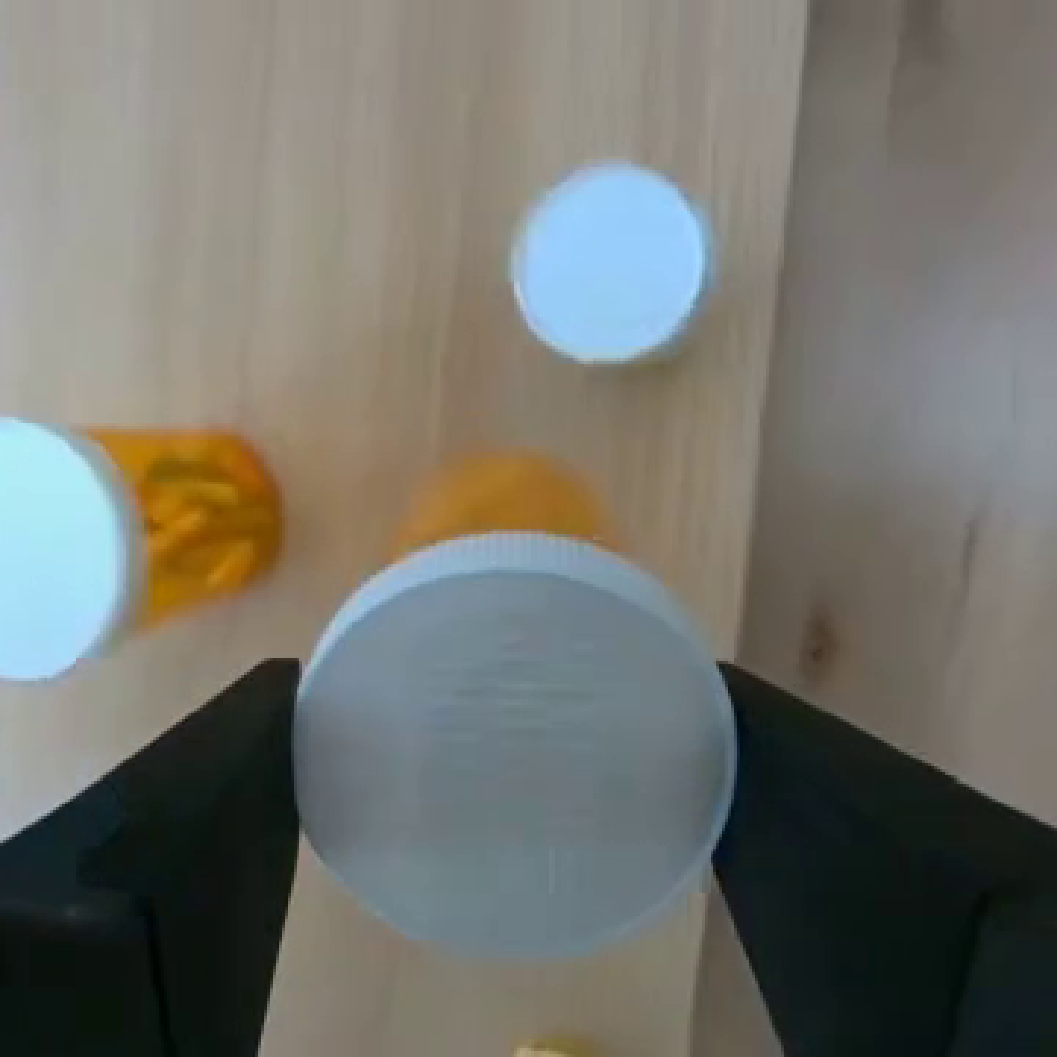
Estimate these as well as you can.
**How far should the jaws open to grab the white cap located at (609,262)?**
2.6 centimetres.

